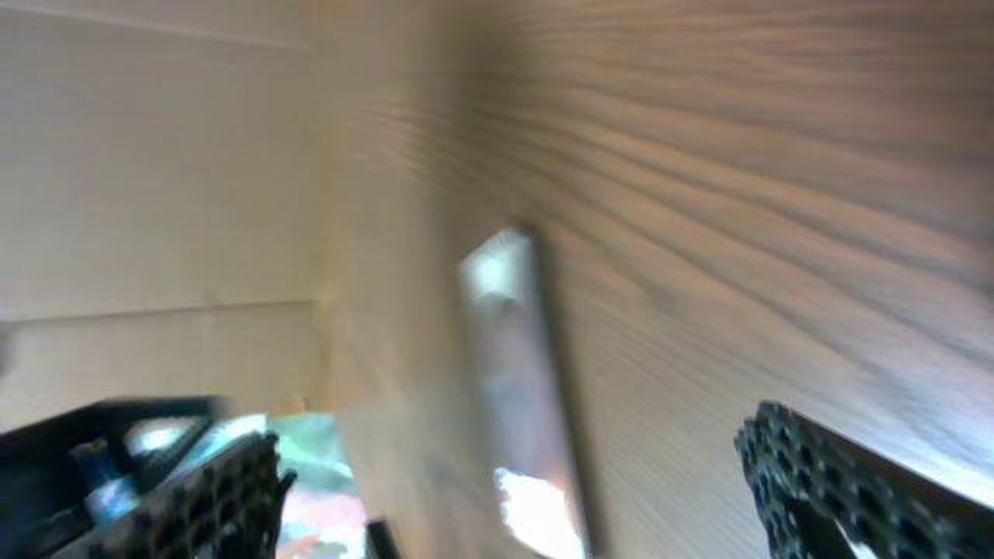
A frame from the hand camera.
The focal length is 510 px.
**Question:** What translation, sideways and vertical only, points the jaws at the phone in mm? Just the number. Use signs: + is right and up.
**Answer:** 21, -121

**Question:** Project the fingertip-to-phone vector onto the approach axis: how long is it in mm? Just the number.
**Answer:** 110

